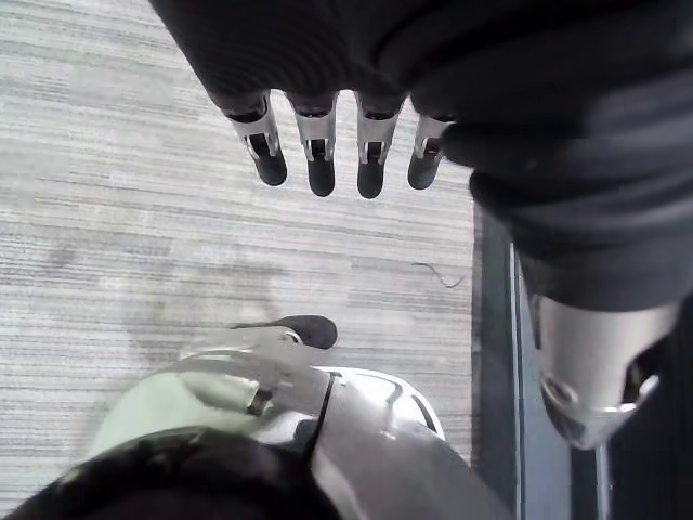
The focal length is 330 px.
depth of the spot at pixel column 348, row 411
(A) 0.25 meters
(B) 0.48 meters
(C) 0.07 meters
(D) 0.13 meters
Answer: (D)
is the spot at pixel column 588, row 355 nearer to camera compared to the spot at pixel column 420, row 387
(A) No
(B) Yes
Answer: (B)
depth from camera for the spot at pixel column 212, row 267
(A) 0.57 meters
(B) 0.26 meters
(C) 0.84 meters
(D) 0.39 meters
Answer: (A)
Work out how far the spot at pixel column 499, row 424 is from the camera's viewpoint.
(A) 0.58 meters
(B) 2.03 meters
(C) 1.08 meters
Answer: (A)
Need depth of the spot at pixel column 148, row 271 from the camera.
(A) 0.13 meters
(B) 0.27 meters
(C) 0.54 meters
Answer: (C)
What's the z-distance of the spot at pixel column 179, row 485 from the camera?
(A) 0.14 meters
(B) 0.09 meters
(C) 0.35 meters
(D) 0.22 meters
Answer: (B)
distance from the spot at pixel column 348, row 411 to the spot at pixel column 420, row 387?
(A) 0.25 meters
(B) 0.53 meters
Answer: (B)
